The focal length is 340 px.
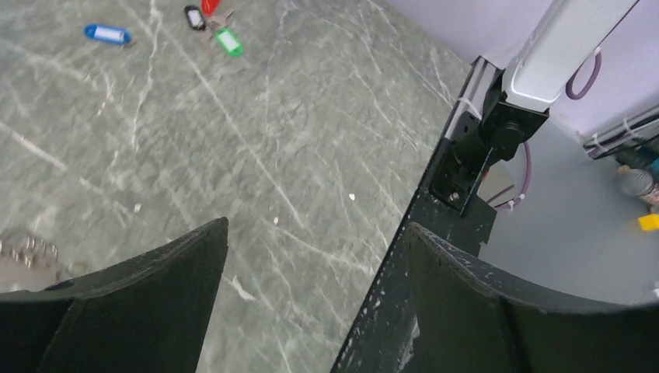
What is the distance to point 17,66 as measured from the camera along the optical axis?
0.356 meters

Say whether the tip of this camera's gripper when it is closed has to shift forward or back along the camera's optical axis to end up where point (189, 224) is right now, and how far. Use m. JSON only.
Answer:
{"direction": "forward", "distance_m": 0.200}

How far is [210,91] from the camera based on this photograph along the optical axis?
42.7cm

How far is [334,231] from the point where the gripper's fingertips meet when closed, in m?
0.258

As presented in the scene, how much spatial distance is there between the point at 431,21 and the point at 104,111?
0.615 meters

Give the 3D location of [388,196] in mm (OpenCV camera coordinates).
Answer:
(81, 11, 455)

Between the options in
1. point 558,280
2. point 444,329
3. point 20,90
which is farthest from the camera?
point 558,280

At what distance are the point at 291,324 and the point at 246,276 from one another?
6.8 cm

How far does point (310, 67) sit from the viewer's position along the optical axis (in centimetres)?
50.8

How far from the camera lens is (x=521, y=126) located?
1.358ft

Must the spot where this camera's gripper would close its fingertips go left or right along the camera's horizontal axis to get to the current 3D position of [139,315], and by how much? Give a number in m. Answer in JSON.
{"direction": "left", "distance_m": 0.040}

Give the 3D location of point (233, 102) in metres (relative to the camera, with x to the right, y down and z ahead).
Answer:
(-0.123, -0.111, 0.432)

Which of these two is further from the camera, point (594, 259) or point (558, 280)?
point (594, 259)

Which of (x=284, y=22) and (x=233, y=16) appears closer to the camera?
(x=233, y=16)

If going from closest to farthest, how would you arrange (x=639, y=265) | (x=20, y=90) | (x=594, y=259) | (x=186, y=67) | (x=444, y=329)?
(x=444, y=329) < (x=20, y=90) < (x=186, y=67) < (x=594, y=259) < (x=639, y=265)

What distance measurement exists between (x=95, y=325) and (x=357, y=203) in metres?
0.377

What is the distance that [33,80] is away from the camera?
355 mm

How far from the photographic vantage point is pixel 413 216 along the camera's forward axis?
45.5 cm

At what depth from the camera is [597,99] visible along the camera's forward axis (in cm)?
64.3

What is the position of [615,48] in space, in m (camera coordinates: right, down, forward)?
(0.497, -0.242, 0.574)

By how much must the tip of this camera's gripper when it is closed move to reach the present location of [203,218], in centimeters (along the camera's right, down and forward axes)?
(-12.8, 1.5, 20.8)

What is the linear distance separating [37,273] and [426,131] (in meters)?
0.507

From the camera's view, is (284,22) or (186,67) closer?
(186,67)

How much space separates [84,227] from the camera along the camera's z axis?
1.032 feet

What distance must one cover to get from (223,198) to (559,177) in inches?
23.24

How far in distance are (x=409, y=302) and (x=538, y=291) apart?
343 millimetres

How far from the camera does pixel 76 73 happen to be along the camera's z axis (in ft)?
1.230
